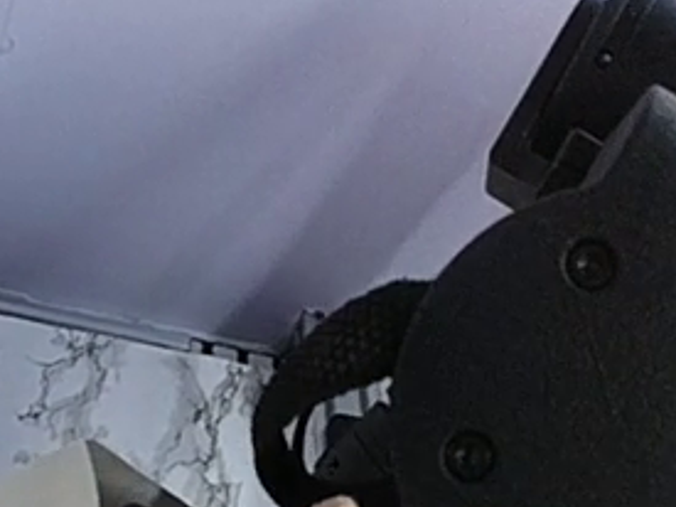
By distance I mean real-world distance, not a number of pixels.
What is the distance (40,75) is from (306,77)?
7.36 inches

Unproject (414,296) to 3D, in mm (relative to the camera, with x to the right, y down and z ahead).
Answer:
(11, 6, 122)

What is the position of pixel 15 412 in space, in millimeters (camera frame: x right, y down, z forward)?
(-211, 102, 508)

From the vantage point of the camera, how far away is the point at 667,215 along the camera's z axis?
0.099 metres

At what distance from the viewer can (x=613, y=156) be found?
0.340ft

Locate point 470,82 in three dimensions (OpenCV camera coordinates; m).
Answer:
(0.097, -0.125, 0.595)

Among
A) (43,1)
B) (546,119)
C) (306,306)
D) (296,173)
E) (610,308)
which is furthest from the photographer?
(306,306)

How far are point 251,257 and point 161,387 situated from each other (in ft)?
0.470

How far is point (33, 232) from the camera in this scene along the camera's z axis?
626mm

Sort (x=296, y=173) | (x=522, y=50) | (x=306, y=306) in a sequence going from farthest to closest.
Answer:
1. (x=306, y=306)
2. (x=296, y=173)
3. (x=522, y=50)

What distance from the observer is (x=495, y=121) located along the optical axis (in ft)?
2.017

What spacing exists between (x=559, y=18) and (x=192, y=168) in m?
0.290

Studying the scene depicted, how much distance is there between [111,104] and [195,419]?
0.759 feet

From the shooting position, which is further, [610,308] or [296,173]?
[296,173]

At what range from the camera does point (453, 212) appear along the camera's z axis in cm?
66.2

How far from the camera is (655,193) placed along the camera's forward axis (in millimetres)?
99

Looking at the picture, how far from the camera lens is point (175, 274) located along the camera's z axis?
2.192 ft

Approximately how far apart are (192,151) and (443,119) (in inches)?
7.33

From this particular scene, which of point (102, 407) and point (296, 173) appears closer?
point (102, 407)

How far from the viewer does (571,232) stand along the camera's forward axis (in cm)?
10.0

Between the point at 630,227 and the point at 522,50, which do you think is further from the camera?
the point at 522,50

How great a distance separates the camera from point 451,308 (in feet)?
0.333
